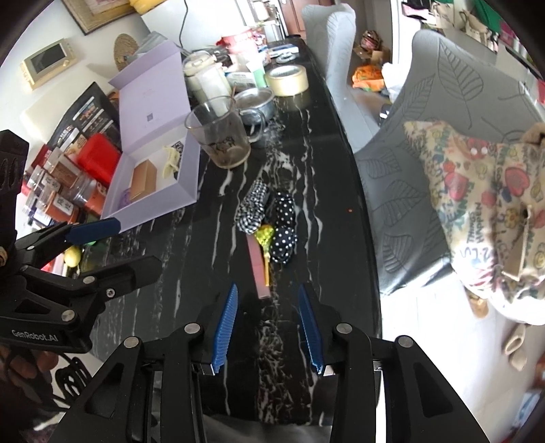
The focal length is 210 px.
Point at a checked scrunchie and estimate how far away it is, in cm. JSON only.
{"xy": [252, 208], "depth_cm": 26.8}
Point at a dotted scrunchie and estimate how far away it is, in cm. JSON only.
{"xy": [285, 225], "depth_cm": 25.9}
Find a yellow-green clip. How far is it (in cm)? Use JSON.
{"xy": [265, 239], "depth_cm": 26.3}
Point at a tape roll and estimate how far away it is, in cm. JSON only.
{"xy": [288, 80], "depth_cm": 38.8}
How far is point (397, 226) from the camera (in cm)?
36.6
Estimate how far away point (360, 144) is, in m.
1.209
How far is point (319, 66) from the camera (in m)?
0.493
